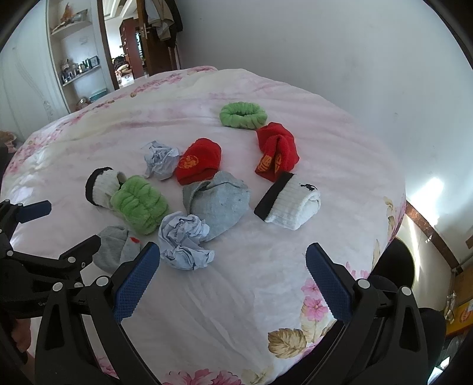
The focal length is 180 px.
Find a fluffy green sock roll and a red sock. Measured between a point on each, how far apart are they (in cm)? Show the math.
Fluffy green sock roll: pixel (240, 114), depth ≈ 34.1 cm
Red sock: pixel (199, 163), depth ≈ 25.6 cm
Difference across the image ≈ 13.4 cm
Depth difference = 34.1 - 25.6 = 8.5 cm
Total distance = √(difference across the image² + depth difference²) = √(13.4² + 8.5²) = 15.9 cm
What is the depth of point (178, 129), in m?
0.368
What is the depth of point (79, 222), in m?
0.232
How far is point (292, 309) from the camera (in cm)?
15.2
